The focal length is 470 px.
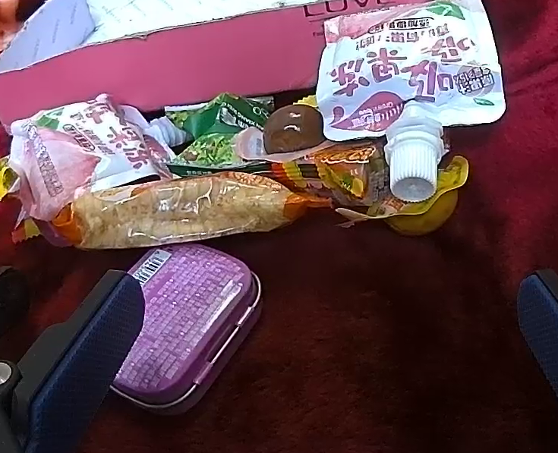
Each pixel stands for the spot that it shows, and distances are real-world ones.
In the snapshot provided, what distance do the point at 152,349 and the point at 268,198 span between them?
0.060m

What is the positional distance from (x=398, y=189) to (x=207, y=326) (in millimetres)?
71

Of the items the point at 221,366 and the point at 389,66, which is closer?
the point at 221,366

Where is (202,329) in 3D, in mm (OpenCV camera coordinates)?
(-22, 30, 132)

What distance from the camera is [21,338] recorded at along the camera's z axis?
0.162 meters

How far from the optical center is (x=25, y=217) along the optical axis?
214 millimetres

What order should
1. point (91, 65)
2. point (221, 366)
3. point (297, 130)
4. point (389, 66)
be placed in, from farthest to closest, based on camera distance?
point (91, 65) → point (297, 130) → point (389, 66) → point (221, 366)

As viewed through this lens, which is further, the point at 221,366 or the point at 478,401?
the point at 221,366

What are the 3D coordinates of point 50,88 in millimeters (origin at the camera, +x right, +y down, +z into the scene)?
(-135, -74, 240)

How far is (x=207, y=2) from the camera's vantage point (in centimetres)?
35.4

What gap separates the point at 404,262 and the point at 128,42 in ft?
0.551

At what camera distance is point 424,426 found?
0.110 metres

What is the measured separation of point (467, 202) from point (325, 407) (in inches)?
3.41

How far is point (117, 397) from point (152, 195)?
69 mm

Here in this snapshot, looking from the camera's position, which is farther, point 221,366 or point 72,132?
point 72,132

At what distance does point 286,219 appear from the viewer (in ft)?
0.486

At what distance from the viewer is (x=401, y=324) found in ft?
0.431

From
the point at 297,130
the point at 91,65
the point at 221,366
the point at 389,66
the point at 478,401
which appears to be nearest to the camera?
the point at 478,401

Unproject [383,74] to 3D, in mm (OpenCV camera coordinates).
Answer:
(37, -53, 156)

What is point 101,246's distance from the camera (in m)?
0.162

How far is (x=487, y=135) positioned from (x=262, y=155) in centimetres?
9.1

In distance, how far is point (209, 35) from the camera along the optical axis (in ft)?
0.682

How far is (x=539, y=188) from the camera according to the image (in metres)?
0.141
